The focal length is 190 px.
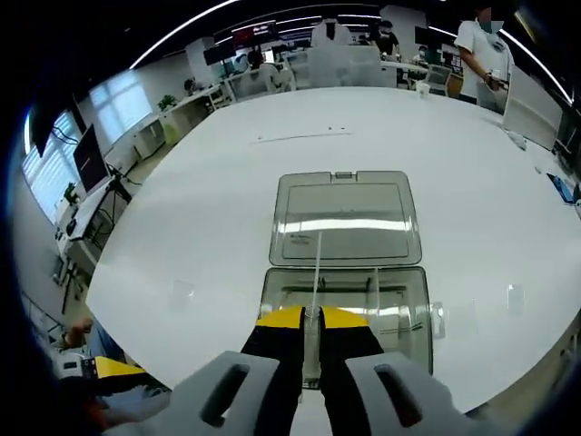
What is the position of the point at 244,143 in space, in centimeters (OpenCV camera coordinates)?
(-17.5, -22.5, 50.2)

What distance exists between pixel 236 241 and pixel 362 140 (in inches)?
14.04

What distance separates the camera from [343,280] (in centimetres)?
19.4

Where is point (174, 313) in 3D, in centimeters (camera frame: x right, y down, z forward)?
(-19.5, 13.7, 21.2)

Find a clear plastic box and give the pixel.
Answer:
[399, 314]

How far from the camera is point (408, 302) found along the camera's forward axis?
183 millimetres

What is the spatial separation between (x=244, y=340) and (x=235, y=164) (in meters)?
0.383

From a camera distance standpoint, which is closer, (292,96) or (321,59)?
(292,96)

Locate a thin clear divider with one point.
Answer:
[318, 267]

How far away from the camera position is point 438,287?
7.31 inches

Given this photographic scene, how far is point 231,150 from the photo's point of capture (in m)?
0.492

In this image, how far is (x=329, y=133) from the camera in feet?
1.491

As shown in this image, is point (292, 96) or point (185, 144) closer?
point (185, 144)

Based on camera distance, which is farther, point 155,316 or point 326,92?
point 326,92

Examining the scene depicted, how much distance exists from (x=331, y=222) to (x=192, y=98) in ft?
12.608

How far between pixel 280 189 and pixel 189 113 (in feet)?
13.353

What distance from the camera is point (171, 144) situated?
2965mm

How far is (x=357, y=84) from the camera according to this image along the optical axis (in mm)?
957

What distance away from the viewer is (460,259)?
198 mm
